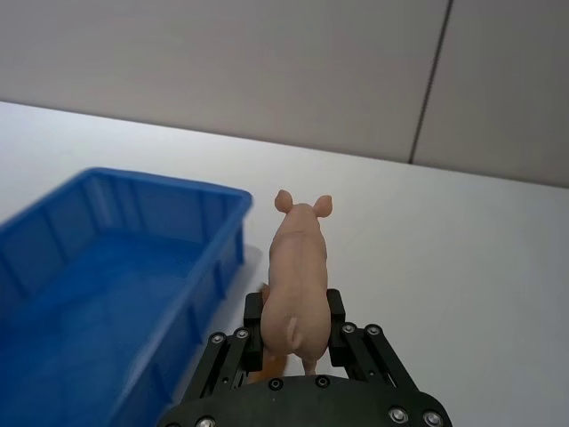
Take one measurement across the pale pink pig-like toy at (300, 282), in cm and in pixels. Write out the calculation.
Real size ≈ 2.7 cm
Edge pixels: (268, 279), (326, 286)
Size in pixels = √((326 - 268)² + (286 - 279)²) = 58 px
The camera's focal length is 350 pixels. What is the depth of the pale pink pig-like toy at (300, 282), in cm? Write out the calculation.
Depth = focal length · real size / size in pixels = 350 · 2.7 / 58 = 16.3 cm
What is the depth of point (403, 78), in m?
0.471
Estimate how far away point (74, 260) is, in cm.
33.8
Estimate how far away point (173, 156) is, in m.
0.533
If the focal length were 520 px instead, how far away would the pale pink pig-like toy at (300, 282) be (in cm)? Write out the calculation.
Depth = focal length · real size / size in pixels = 520 · 2.7 / 58 = 24.2 cm
